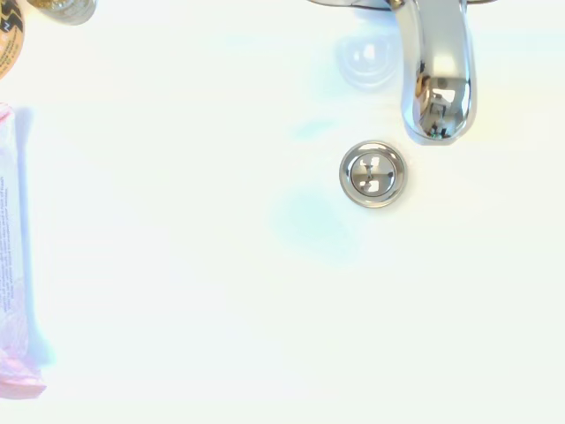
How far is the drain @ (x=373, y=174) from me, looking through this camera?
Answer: The drain @ (x=373, y=174) sits about 19.0 inches away.
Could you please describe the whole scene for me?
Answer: This is a bright, overexposed view of a white sink area with a shiny metal faucet spout at the top and a round metal drain fitting near it. On the left edge there is a pale package with pink ends, and parts of other round objects show in the top left corner.
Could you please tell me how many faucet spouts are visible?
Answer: There is one faucet spout visible.
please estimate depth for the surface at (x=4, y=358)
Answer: About 19.1 inches from the camera.
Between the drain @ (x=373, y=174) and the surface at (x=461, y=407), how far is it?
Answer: approx 8.7 inches
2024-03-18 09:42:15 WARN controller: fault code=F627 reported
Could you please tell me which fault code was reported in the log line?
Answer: The reported fault code was F627.
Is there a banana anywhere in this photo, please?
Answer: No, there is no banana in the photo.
